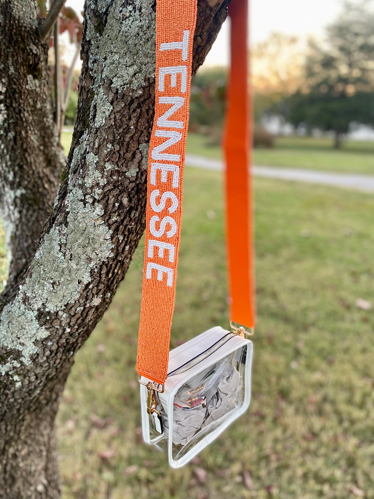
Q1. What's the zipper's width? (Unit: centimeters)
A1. 1.0 centimeters

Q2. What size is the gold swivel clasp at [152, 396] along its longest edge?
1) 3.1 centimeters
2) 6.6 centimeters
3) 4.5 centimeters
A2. 3

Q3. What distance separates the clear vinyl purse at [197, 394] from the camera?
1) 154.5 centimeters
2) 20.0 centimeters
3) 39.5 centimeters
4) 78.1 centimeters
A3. 4

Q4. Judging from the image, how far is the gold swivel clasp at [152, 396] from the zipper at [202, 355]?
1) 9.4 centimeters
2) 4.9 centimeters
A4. 1

